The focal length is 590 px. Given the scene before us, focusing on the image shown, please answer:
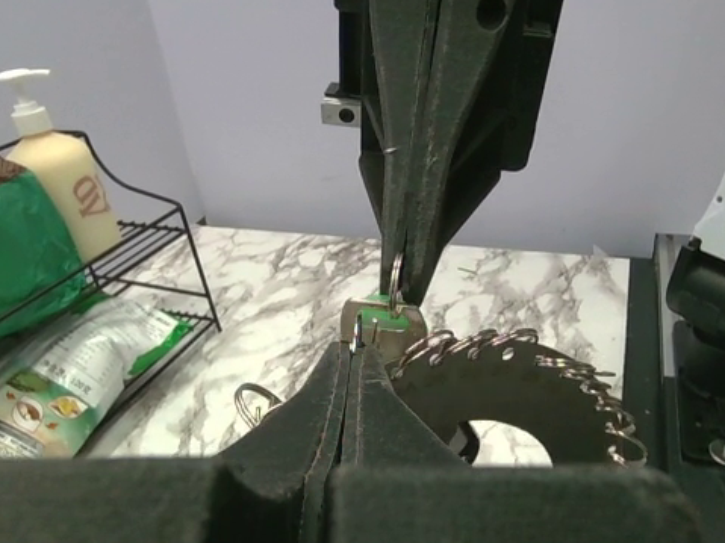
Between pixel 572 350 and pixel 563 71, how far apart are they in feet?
1.157

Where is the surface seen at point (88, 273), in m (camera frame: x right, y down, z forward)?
(-0.272, 0.002, 0.595)

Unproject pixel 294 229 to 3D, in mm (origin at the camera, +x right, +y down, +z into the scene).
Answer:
(-116, -72, 1020)

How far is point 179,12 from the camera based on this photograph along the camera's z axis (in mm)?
895

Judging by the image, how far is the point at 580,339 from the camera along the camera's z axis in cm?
63.3

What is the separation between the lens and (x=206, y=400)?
0.623 meters

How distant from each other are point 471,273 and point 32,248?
1.661 feet

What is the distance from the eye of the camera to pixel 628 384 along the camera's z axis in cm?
56.4

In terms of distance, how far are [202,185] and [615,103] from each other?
0.679 metres

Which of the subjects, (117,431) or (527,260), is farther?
(527,260)

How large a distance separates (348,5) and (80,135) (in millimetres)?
566

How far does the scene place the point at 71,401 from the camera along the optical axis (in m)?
0.531

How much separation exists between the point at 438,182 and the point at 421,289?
29 millimetres

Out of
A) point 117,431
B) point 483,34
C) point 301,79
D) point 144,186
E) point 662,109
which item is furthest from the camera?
point 144,186

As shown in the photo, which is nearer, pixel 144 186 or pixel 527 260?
pixel 527 260

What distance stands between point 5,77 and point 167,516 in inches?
24.43

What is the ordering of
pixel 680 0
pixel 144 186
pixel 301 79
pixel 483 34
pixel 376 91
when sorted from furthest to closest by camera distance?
pixel 144 186 > pixel 301 79 > pixel 680 0 > pixel 376 91 > pixel 483 34

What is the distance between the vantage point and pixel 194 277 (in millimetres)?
866

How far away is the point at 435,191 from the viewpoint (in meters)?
0.158

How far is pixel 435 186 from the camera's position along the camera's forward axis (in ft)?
0.517

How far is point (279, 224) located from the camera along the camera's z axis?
3.369ft

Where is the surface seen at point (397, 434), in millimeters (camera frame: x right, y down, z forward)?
(5, 24, 87)

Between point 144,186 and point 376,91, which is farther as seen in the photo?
point 144,186
